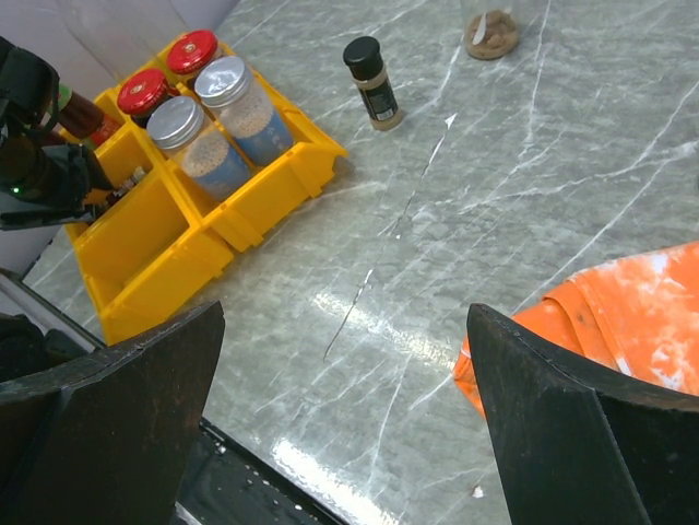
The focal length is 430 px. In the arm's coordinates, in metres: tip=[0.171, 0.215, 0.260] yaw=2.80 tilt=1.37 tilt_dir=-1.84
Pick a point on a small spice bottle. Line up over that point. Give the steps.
Small spice bottle: pixel (363, 59)
Where the gripper would land: (455, 415)
Error right in the image ≈ -0.045 m
Error up in the image ≈ 0.338 m
Image right, in the arm's axes = (cos(yaw), sin(yaw)) = (cos(2.80), sin(2.80)) = (-0.942, 0.335)
Image up, in the arm's axes = (-sin(yaw), cos(yaw)) = (-0.335, -0.942)
Move = error right * image right + error up * image up = -0.045 * (-0.942, 0.335) + 0.338 * (-0.335, -0.942) = (-0.071, -0.333) m
New position = tip + move = (0.171, 0.215) + (-0.071, -0.333) = (0.100, -0.118) m
Length of the move = sqrt((-0.071)^2 + (-0.333)^2) = 0.340 m
Lined up to begin with (within 0.02 m)? 0.340 >= 0.02, so no
